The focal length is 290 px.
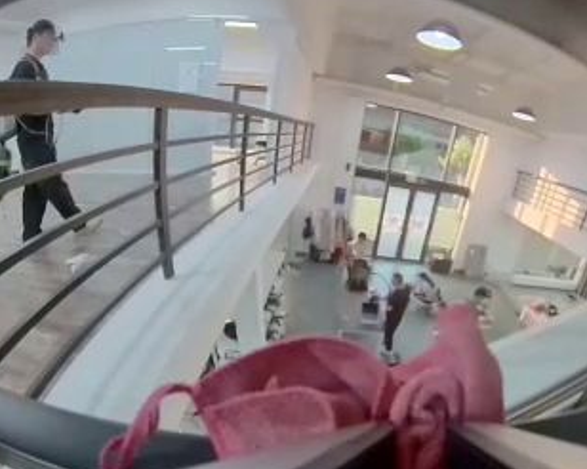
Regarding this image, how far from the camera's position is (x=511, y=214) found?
237.70 inches

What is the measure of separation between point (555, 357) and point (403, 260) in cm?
624.3

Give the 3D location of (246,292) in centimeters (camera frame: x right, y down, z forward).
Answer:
(-43.1, 51.2, 265.9)

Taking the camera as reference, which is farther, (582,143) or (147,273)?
(582,143)

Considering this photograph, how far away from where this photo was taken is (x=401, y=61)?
573.1 cm

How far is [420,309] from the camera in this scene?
18.303ft

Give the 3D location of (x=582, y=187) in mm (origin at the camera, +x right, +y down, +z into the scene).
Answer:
(5622, -1243, 3809)

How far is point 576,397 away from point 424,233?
6086 millimetres

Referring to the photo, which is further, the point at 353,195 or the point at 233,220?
the point at 353,195

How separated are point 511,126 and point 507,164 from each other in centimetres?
115.2

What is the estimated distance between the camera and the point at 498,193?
6447 mm

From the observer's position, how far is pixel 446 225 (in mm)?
7222

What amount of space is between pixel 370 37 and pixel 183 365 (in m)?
6.449

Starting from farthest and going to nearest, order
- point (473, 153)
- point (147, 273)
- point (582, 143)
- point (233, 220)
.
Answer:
point (473, 153)
point (582, 143)
point (233, 220)
point (147, 273)

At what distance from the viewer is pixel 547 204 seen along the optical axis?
4751mm

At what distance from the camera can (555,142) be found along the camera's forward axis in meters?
4.815

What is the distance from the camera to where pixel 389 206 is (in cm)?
727.9

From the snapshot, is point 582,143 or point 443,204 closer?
point 582,143

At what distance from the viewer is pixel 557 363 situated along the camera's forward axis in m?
1.537

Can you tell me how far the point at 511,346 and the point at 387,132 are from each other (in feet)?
20.338

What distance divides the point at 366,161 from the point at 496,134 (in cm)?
351.6

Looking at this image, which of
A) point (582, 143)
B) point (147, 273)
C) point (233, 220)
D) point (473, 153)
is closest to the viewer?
point (147, 273)

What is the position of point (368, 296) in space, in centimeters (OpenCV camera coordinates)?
(128.6, 109.1, 485.8)
